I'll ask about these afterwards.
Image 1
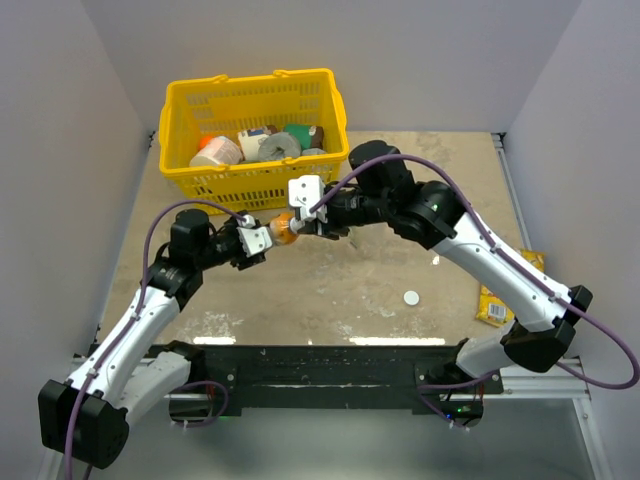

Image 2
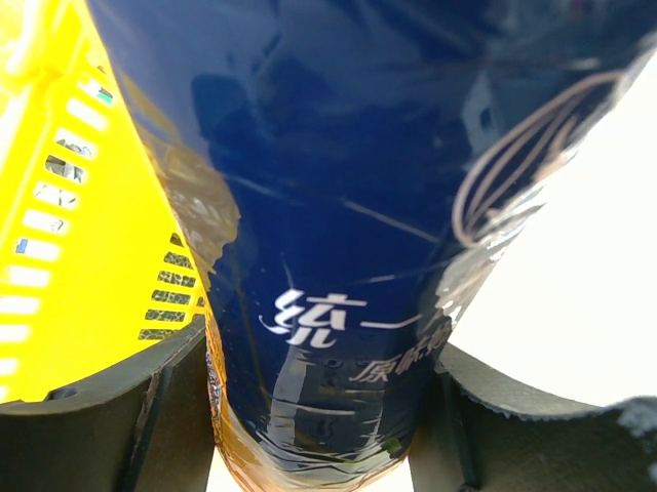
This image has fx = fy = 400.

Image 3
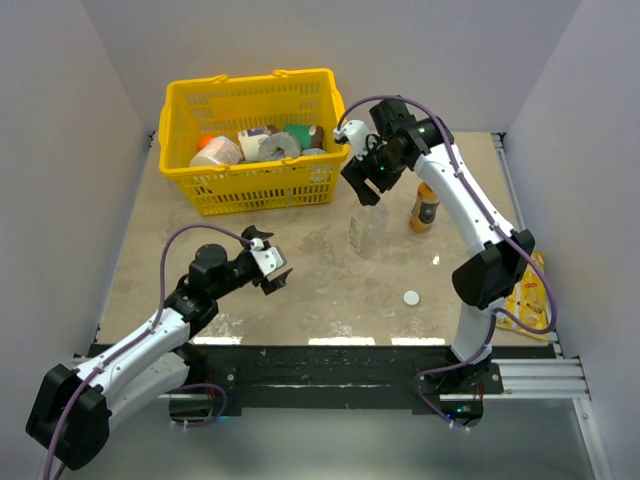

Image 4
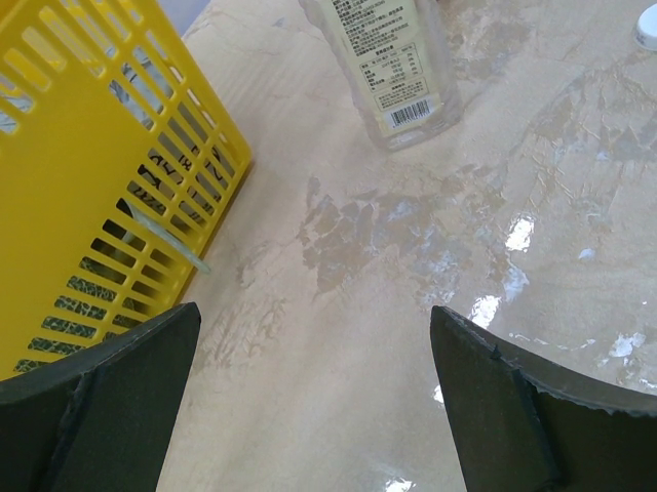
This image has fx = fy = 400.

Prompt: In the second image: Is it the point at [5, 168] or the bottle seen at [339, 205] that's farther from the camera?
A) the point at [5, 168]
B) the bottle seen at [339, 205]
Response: A

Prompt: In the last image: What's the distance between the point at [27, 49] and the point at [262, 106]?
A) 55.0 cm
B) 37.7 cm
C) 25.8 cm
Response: C

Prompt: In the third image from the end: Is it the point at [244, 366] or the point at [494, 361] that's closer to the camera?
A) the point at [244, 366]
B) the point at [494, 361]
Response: A

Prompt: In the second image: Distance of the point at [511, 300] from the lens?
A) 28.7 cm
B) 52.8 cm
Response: A

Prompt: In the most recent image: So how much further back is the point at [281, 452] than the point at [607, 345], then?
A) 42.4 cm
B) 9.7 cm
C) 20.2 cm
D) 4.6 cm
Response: D

